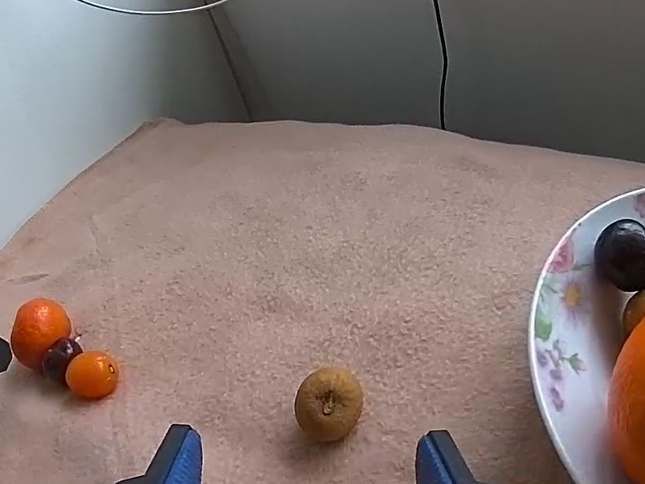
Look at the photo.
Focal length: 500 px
(1) If you use the flowered plate near 579,337 as a reference, is the small brown fruit near 329,399 on the left or the right in the photo?
Solution: left
(2) Is the small brown fruit near 329,399 less than 4.2 centimetres wide from edge to edge? (yes/no)
Solution: yes
